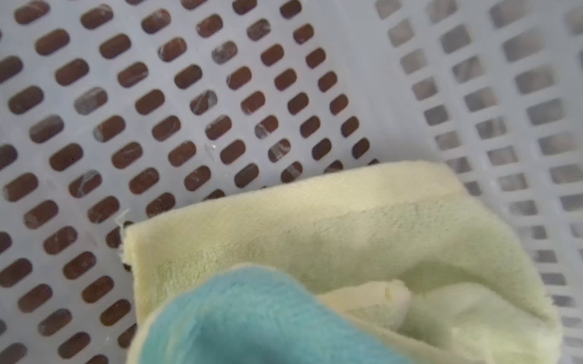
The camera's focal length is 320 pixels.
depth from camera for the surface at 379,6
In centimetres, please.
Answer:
approximately 12.9 cm
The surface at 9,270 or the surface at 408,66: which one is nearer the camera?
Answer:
the surface at 9,270
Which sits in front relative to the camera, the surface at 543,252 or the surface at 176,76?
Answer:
the surface at 176,76
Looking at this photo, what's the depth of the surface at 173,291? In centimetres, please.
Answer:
approximately 9.8 cm
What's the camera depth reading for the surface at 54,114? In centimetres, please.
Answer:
approximately 9.0 cm
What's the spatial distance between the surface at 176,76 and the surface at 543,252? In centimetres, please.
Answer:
approximately 14.6 cm
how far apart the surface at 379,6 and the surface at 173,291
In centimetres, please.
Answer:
approximately 11.6 cm
